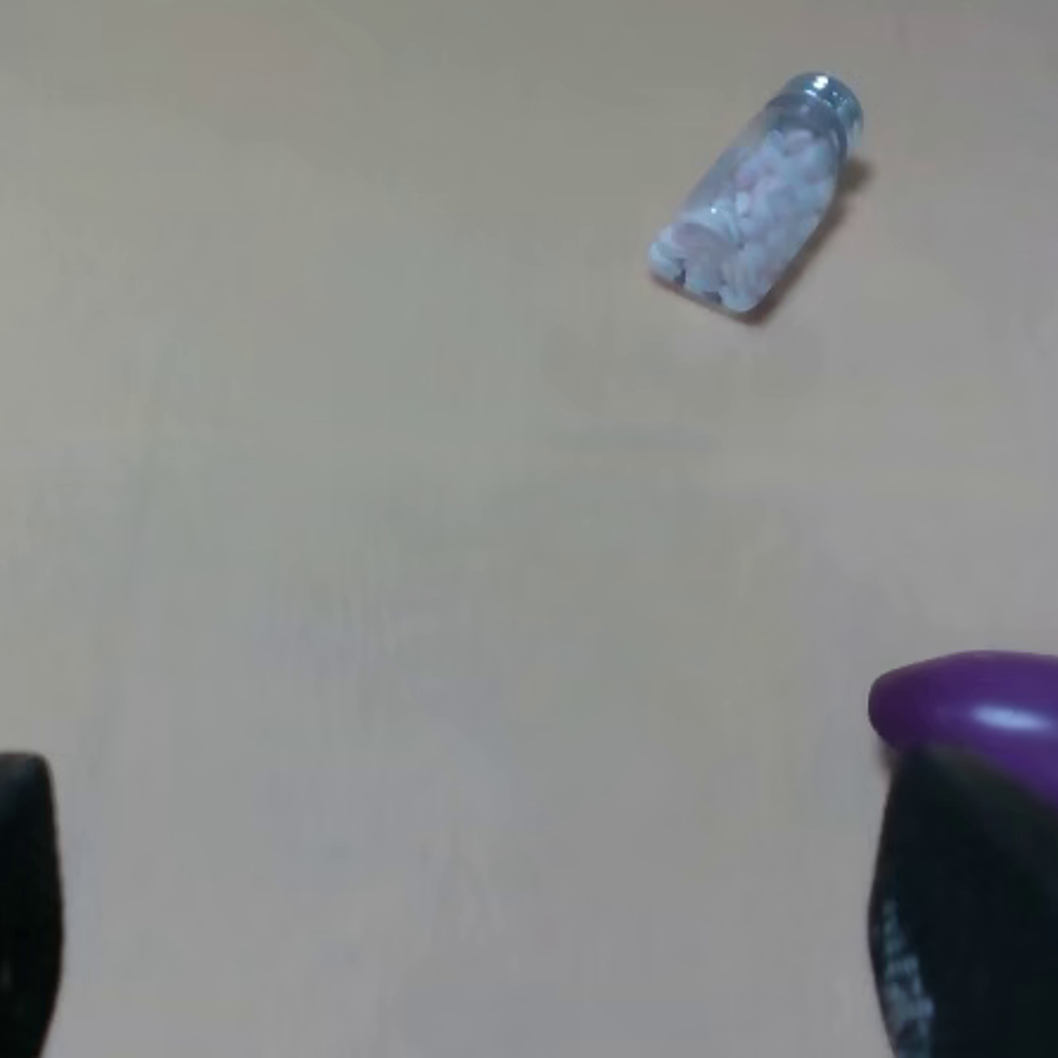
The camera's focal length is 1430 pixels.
**Question:** Give me the width of the bottle at column 755, row 209, please. Answer in mm. Tell me briefly.
**Answer:** Maybe 36 mm.

**Question:** How much length does the bottle at column 755, row 209 have? Answer in mm. Tell me briefly.
**Answer:** Estimated 80 mm.

**Question:** Tell me the distance between the camera and the bottle at column 755, row 209. Answer in mm. Tell me briefly.
**Answer:** Its depth is about 429 mm.

